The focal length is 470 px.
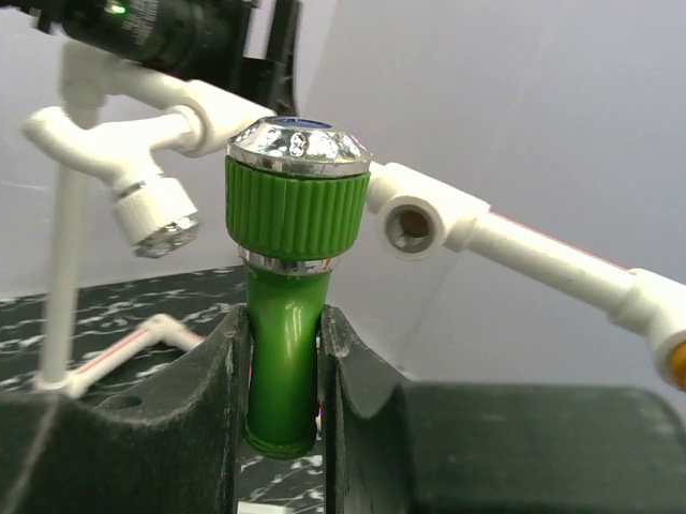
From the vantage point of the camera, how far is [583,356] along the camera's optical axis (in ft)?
2.046

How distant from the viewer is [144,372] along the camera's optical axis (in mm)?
588

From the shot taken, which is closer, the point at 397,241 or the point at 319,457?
the point at 397,241

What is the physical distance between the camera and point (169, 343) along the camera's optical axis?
24.75 inches

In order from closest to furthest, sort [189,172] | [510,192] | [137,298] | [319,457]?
[319,457] → [510,192] → [137,298] → [189,172]

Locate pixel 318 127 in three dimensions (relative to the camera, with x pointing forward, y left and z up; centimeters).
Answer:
(11.4, 0.6, 3.2)

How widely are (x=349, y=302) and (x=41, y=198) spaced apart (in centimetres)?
52.8

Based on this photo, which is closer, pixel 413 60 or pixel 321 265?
pixel 321 265

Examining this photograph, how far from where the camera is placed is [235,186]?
0.112 meters

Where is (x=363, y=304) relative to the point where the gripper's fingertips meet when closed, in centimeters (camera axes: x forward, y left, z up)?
(69.4, -5.4, -6.7)

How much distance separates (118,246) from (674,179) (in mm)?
789

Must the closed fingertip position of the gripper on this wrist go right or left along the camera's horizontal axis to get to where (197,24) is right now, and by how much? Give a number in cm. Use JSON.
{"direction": "left", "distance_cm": 8.0}

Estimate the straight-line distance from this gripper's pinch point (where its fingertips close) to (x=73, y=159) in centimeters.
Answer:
14.1

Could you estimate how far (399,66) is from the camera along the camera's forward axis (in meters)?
0.756

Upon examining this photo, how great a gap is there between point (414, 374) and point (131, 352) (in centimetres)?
44.7

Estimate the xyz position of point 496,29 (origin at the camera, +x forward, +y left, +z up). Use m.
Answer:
(0.654, -0.210, 0.313)

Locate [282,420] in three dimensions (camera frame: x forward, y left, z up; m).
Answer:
(0.121, 0.016, -0.043)

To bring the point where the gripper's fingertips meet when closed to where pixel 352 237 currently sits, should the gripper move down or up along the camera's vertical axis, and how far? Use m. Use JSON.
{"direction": "up", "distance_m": 0.024}

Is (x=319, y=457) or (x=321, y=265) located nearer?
(x=321, y=265)

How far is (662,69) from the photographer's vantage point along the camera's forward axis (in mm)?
543

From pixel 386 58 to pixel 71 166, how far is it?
0.656m

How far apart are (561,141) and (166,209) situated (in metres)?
0.551

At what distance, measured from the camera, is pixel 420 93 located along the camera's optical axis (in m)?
0.737

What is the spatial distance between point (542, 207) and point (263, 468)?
1.597ft

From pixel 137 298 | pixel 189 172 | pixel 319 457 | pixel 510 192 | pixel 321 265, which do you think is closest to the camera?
pixel 321 265

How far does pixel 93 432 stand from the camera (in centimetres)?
4.0

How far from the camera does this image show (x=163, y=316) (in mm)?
646
